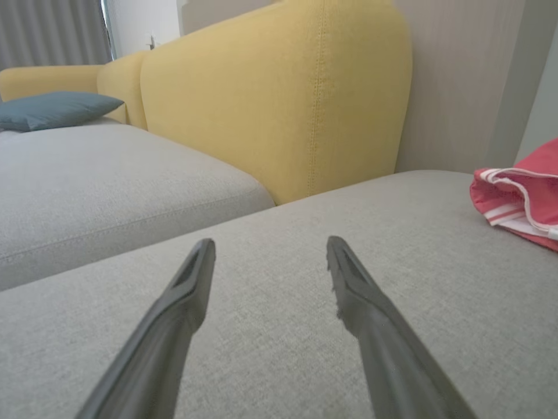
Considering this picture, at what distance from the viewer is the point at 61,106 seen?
1224 mm

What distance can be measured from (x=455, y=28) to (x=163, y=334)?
2.430 feet

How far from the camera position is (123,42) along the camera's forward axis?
2418 millimetres

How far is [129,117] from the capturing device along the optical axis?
1.478 meters

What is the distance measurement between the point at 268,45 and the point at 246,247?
0.451 meters

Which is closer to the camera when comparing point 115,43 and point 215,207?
point 215,207

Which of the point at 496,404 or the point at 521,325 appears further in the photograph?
the point at 521,325

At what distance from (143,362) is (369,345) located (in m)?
0.053

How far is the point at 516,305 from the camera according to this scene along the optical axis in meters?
0.181

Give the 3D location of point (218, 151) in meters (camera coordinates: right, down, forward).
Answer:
(-0.164, -0.159, 0.775)

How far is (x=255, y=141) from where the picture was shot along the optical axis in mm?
632

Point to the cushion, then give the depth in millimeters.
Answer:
(449, 302), 182 millimeters

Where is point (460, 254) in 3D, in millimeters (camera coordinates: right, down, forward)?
(150, 37, 236)

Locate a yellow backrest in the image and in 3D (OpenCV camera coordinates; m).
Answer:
[275,99], at (-0.007, -0.210, 0.553)

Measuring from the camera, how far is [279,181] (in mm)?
602

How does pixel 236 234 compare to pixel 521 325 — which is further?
pixel 236 234

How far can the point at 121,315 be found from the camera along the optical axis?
175mm

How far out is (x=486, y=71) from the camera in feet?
1.808

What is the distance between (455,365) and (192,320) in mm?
138
